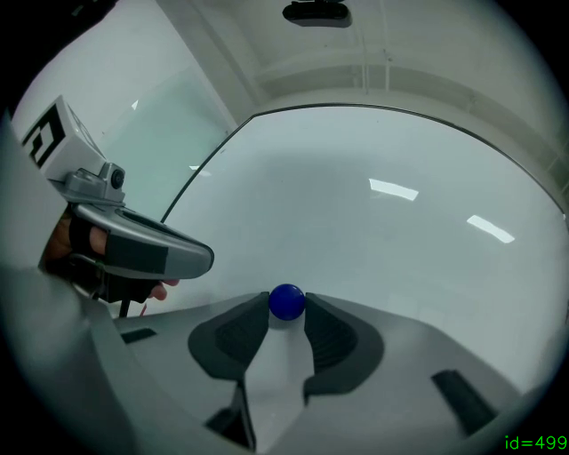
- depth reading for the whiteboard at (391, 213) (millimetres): 116
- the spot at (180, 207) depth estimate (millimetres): 270
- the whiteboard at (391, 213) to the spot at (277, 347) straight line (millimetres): 170
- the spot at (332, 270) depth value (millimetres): 115
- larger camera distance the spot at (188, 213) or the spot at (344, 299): spot at (188, 213)
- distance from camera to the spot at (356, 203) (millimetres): 135
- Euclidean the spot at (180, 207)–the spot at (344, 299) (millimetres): 361
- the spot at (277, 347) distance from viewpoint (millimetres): 98
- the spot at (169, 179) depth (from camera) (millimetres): 975
